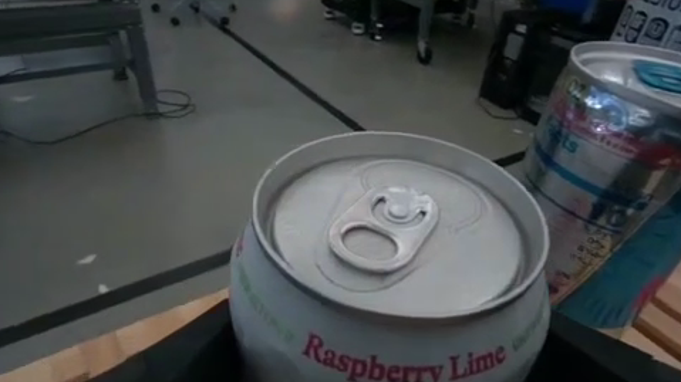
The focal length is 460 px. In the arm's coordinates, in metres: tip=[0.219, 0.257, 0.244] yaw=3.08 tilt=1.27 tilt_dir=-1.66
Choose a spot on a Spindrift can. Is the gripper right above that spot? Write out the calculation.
Spindrift can: pixel (387, 314)
Spot straight below the gripper: (389, 327)
Error right in the picture: about -0.007 m
Error up in the picture: about -0.027 m, after correcting for the viewing angle (in raw pixels, the point is above the landing spot)
Picture right, in the arm's axes = (cos(yaw), sin(yaw)) = (cos(3.08), sin(3.08)) = (-0.998, 0.062)
Picture up, in the arm's axes = (-sin(yaw), cos(yaw)) = (-0.062, -0.998)
Move = error right * picture right + error up * picture up = -0.007 * (-0.998, 0.062) + (-0.027) * (-0.062, -0.998) = (0.009, 0.027) m
Goal = tip + move = (0.219, 0.257) + (0.009, 0.027) = (0.228, 0.284) m
Length of the move = sqrt(0.009^2 + 0.027^2) = 0.028 m
Lined up (within 0.02 m)? 0.028 >= 0.02, so no
